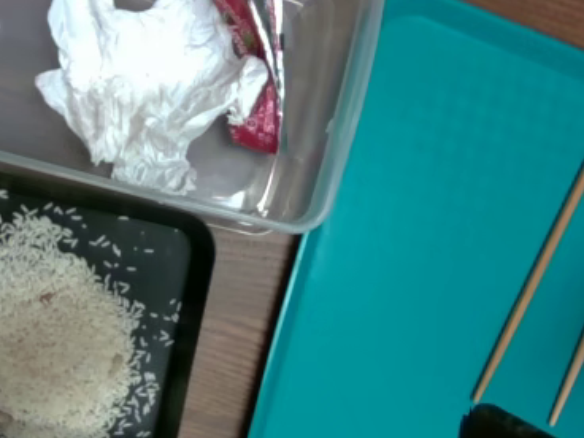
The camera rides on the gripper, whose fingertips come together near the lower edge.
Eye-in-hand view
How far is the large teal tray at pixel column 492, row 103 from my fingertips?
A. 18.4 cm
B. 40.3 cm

B

